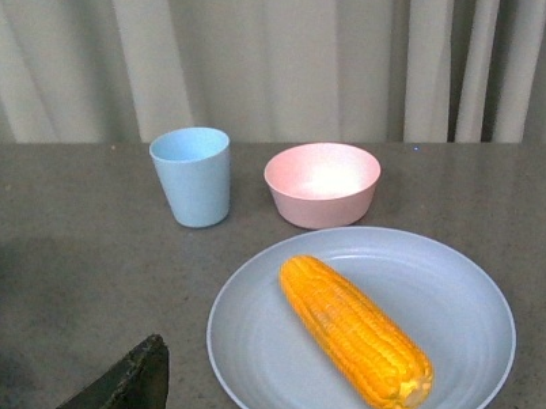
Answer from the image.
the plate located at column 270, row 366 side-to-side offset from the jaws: 0.06 metres to the left
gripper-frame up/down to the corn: 0.18 metres down
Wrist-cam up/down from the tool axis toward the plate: Down
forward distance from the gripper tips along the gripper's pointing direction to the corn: 0.19 metres
